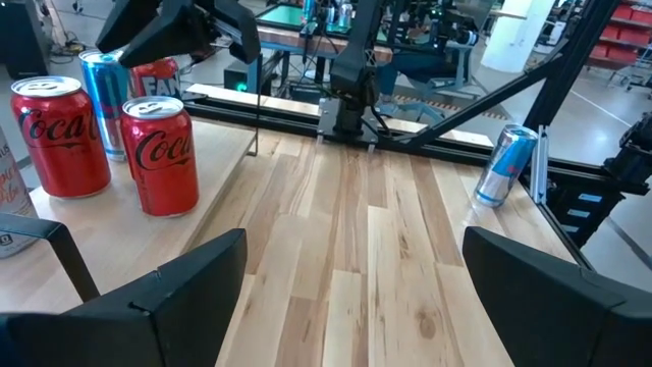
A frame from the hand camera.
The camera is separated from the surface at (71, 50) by 3.185 m.
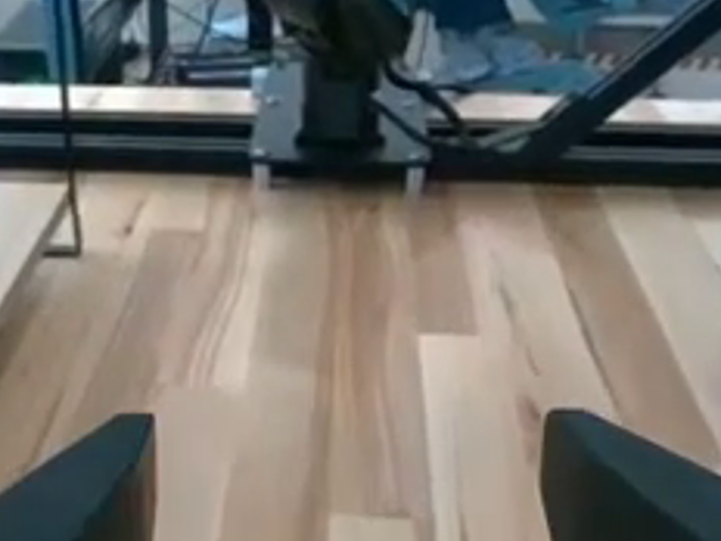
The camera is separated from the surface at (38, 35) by 2.240 m.
